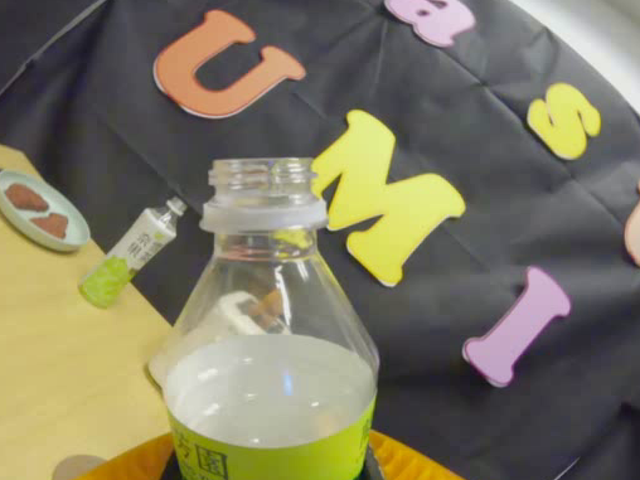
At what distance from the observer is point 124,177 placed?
2.543 feet

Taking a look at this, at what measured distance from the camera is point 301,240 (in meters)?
0.100

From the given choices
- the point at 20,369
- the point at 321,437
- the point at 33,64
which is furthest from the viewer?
the point at 33,64

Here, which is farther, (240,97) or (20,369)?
(240,97)

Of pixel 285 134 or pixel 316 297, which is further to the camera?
pixel 285 134

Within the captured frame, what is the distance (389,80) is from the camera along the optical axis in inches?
34.01

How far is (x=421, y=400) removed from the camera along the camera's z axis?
30.08 inches

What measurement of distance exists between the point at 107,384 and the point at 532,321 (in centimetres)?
82.8

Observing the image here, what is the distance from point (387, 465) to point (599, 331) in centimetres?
97.8

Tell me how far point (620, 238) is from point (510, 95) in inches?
20.02

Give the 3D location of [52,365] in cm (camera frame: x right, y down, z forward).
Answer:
(-30.1, 15.9, 36.4)

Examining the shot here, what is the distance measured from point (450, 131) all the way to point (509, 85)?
0.268 m

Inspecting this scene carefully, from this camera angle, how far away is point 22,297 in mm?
414

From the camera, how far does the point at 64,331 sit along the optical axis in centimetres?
44.0

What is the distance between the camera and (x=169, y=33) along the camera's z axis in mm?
806

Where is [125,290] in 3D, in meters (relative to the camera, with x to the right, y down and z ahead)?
(-0.375, 0.107, 0.716)

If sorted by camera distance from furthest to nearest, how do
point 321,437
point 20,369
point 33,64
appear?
point 33,64, point 20,369, point 321,437

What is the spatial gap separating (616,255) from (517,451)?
61.2 cm

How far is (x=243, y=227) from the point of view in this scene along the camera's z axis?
95 mm

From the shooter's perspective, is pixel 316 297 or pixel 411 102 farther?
pixel 411 102

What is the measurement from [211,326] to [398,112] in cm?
87.0

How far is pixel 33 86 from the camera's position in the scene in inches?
29.80

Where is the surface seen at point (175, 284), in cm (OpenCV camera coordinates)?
(-28.5, 9.8, 76.6)
